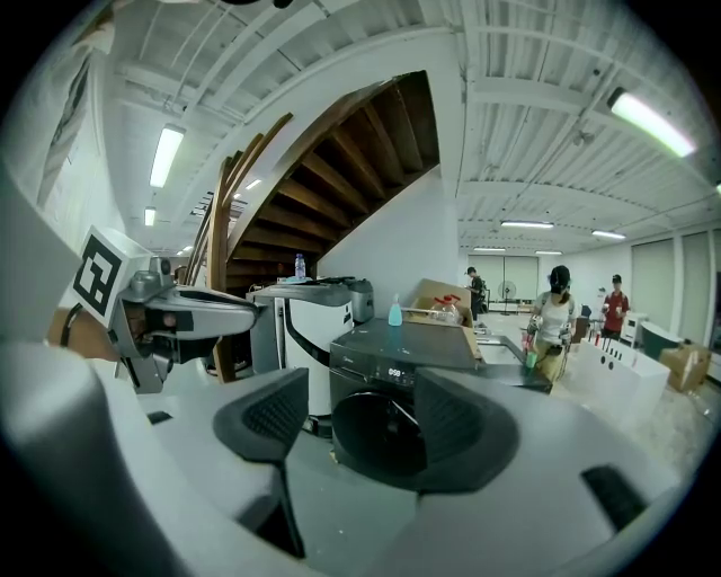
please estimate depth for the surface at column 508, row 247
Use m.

Depth: 4.891 meters.

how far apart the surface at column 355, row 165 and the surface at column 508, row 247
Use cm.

About 649.5 centimeters, straight-line.

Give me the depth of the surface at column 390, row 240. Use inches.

It's roughly 79.1 inches from the lens.

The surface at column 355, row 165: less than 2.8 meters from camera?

yes

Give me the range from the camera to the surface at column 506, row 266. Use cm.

It's about 501.2 centimeters away.

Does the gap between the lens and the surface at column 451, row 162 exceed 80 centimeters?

yes

